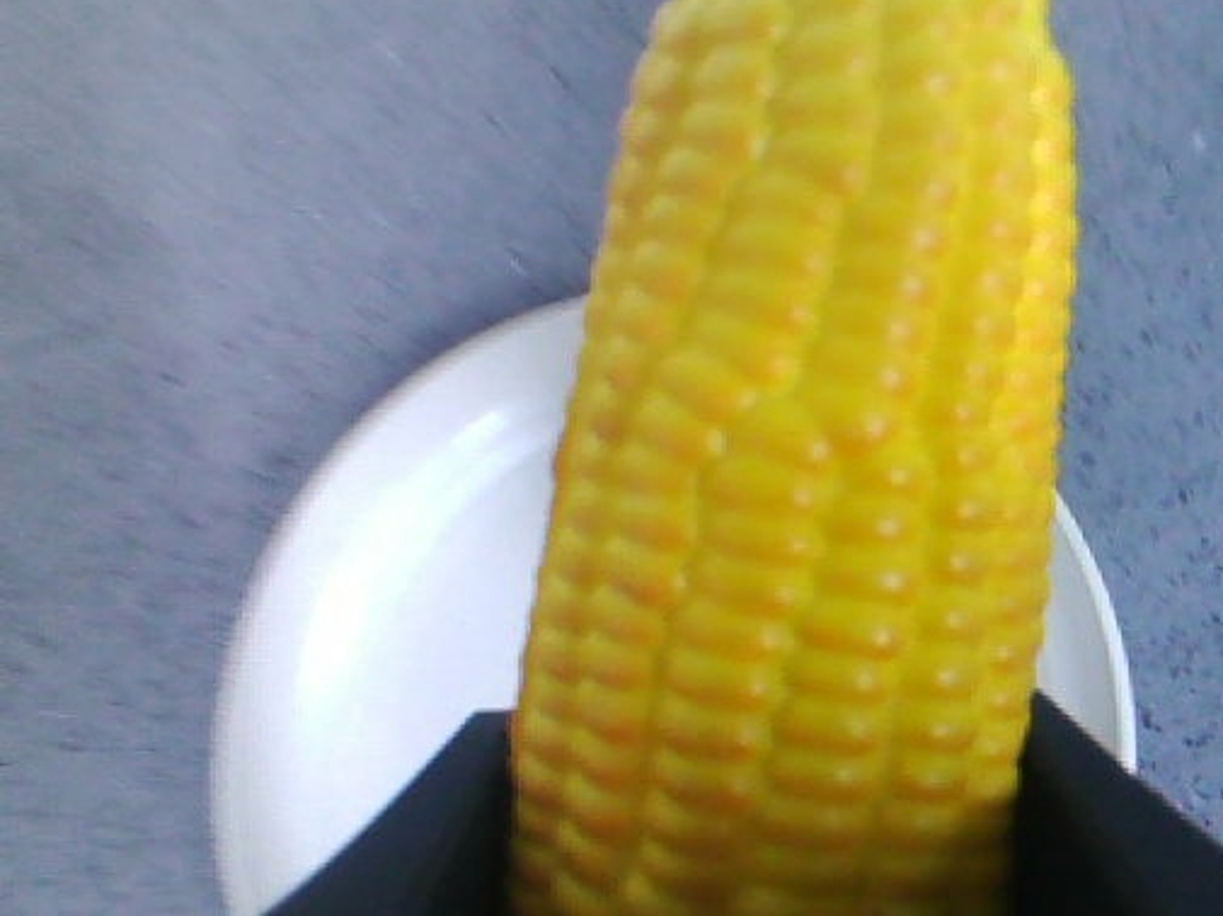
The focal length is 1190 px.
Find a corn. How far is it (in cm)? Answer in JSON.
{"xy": [778, 667], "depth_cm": 9.2}
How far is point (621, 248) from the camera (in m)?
0.101
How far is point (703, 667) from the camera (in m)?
0.092
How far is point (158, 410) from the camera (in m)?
0.337
